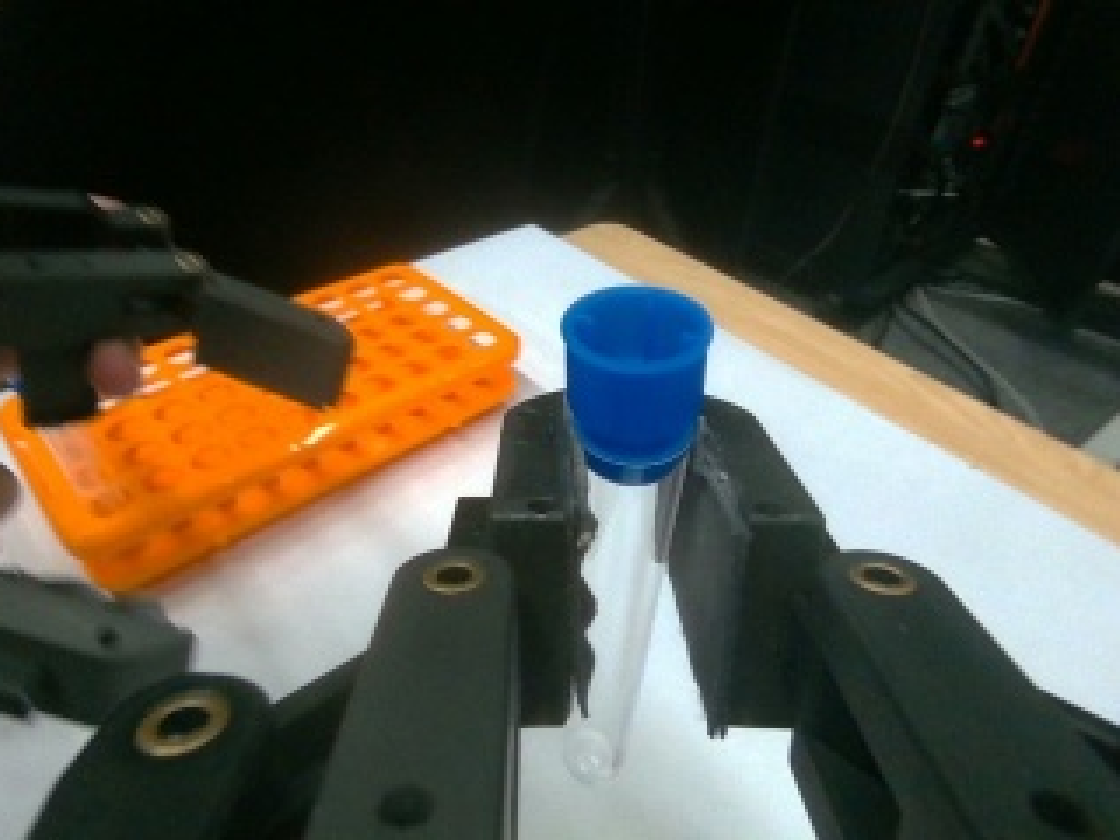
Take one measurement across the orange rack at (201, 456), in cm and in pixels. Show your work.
Physical span ≈ 23.8 cm
Edge pixels: (44, 506), (488, 316)
Span in the image = √((488 − 44)² + (506 − 316)²) = 483 px
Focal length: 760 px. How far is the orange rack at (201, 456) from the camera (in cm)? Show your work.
Distance from the camera = focal length × physical span / span in the image = 760 × 23.8 / 483 = 37.4 cm
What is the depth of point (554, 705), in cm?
8.3
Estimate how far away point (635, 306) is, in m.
0.073
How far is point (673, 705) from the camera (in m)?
0.310
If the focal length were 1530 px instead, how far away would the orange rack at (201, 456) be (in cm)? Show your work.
Distance from the camera = focal length × physical span / span in the image = 1530 × 23.8 / 483 = 75.4 cm
